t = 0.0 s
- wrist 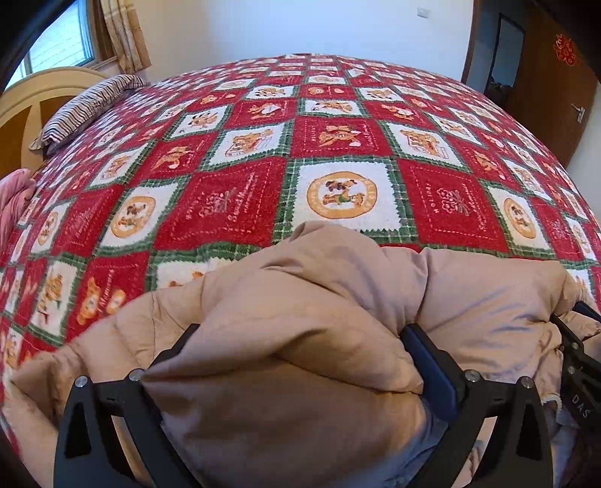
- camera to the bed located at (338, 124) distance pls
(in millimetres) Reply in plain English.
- It's roughly 225 millimetres from the lens.
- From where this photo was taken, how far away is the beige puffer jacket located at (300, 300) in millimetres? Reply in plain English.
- About 75 millimetres.
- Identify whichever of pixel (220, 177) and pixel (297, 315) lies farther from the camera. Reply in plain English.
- Pixel (220, 177) is the farther one.
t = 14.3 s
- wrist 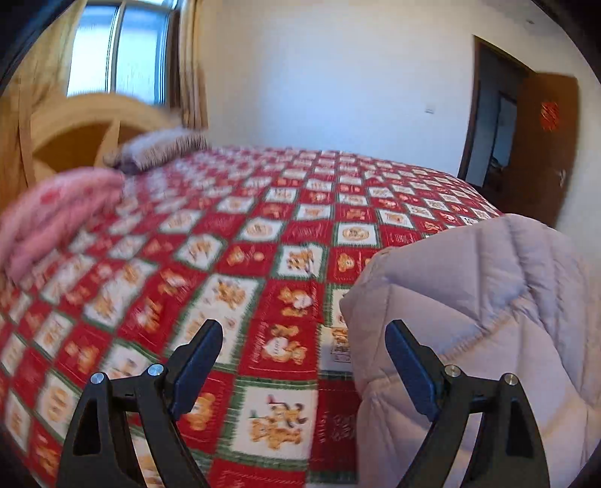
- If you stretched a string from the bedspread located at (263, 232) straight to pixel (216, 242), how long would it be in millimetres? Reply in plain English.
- ~92 millimetres
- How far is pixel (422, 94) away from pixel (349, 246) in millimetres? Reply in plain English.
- About 2031 millimetres apart.
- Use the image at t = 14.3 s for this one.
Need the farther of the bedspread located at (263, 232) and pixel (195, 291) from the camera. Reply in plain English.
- That would be the bedspread located at (263, 232).
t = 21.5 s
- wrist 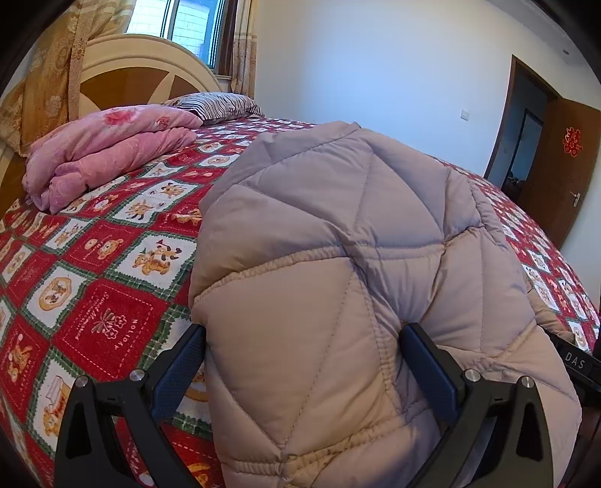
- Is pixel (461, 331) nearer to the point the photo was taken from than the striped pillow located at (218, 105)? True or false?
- true
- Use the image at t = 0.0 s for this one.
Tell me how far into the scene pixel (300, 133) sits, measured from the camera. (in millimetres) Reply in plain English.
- I'd say 214 millimetres.
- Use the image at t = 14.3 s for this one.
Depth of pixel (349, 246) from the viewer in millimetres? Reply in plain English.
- Close to 405 millimetres.
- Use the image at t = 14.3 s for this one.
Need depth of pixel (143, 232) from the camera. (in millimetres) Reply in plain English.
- 423 millimetres, roughly.
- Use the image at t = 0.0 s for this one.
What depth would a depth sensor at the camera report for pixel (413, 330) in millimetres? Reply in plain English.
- About 91 millimetres.
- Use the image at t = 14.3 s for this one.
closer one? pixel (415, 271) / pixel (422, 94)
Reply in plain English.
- Pixel (415, 271), it seems.
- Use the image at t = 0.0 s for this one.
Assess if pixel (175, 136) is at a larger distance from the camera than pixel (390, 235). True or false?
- true
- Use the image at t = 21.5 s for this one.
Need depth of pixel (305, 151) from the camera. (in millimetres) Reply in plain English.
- The camera is 132 millimetres from pixel (305, 151).
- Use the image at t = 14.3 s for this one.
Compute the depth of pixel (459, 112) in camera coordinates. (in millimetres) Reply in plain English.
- 1458 millimetres or so.
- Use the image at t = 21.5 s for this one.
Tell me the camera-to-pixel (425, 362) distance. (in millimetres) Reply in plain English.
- It's roughly 78 millimetres from the lens.
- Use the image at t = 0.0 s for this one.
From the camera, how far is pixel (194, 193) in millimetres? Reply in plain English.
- About 177 millimetres.
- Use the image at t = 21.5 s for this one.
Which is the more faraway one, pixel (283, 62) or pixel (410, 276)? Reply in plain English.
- Pixel (283, 62) is further.
